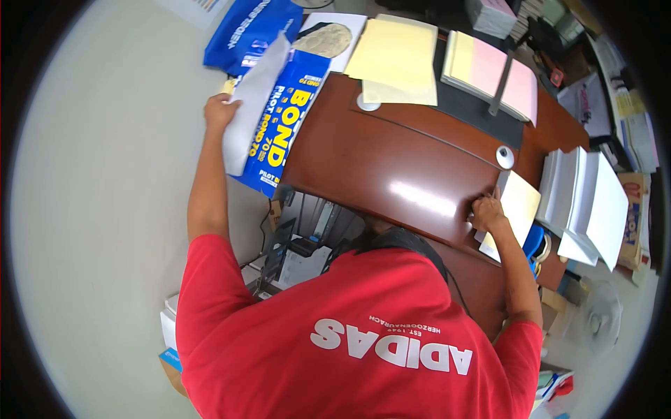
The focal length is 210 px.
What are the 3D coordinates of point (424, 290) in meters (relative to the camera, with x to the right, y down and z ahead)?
(0.137, 0.112, 0.312)

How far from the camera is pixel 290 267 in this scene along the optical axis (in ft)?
3.365

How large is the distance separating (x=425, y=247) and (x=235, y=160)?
0.565 m

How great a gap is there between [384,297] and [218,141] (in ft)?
1.375

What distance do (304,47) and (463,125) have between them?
1.831 feet

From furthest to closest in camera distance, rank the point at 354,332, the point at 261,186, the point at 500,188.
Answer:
1. the point at 261,186
2. the point at 500,188
3. the point at 354,332

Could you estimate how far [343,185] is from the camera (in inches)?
25.59

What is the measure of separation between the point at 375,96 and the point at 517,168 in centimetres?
48.3

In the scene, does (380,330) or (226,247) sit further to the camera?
(226,247)

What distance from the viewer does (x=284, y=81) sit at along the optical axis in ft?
1.827

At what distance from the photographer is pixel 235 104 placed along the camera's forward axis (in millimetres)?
431

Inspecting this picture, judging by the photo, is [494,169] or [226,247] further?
[494,169]

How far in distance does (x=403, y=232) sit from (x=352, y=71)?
0.494 metres

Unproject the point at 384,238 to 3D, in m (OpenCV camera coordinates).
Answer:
(0.109, 0.043, 0.505)

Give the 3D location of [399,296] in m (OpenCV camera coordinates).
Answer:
(0.086, 0.108, 0.284)

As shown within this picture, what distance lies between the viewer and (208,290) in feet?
0.667

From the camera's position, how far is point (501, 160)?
1.573 feet

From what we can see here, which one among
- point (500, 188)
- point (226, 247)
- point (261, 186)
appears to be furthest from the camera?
point (261, 186)

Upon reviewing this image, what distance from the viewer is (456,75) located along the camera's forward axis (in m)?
0.428

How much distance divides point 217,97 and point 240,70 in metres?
0.245

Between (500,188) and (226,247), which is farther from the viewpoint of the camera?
(500,188)

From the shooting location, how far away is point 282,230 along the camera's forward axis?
97.0 centimetres

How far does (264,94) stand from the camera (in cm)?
52.7
